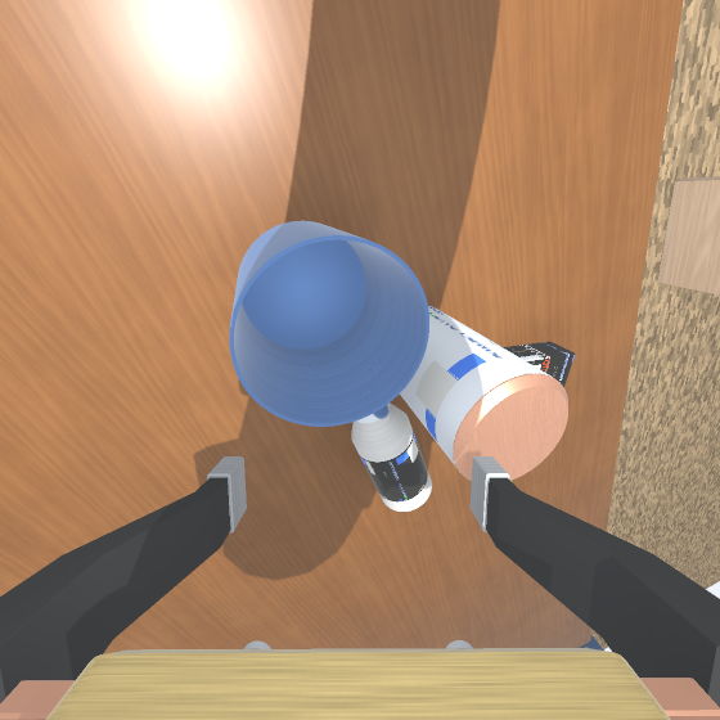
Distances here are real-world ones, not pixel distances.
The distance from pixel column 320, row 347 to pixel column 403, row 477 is 4.7 inches.
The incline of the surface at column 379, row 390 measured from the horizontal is 90 deg.
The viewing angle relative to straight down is 31 deg.
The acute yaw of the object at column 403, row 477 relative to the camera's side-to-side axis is 69 deg.
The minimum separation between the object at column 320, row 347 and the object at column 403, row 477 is 0.5 inches.
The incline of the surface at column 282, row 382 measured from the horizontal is 90 deg.
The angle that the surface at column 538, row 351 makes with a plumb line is 1 deg.
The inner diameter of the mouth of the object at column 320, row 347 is 3.3 inches.
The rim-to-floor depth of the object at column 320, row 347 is 3.6 inches.
